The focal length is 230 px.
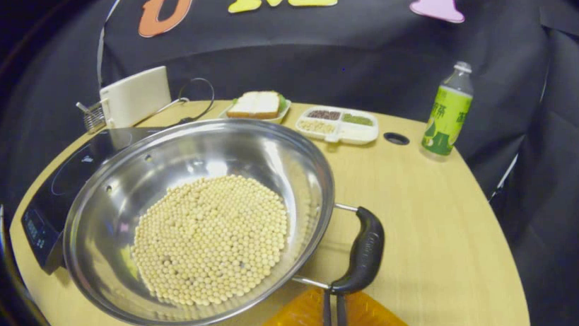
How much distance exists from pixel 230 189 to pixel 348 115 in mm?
355

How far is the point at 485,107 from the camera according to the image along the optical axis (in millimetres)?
511

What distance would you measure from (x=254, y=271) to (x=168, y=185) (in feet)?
0.604

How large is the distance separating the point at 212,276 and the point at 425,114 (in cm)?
74.9

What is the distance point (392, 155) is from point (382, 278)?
0.261m

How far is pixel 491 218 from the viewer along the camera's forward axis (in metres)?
0.211

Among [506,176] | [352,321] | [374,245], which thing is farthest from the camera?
[506,176]

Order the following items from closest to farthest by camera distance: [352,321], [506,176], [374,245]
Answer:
1. [352,321]
2. [374,245]
3. [506,176]

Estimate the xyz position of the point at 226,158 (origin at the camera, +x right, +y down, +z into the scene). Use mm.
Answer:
(-84, -8, 297)

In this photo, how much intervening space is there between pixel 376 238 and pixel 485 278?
160 mm

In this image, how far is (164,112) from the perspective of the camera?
630 mm

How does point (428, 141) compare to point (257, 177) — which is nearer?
point (257, 177)

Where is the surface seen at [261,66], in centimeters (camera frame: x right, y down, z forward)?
(-10.4, -37.1, 70.4)

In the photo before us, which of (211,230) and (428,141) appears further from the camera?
(428,141)

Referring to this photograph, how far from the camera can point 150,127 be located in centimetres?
38.9

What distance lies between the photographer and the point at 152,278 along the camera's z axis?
158mm

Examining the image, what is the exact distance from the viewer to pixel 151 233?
0.209 metres

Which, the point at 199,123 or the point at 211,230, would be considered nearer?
the point at 211,230

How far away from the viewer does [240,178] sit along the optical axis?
27.9cm

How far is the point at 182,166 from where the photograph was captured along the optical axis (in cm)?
29.1

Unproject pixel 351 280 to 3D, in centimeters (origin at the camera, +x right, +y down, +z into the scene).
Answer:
(3.4, 7.6, 11.1)

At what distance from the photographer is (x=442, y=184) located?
289mm

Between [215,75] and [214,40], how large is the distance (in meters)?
0.154
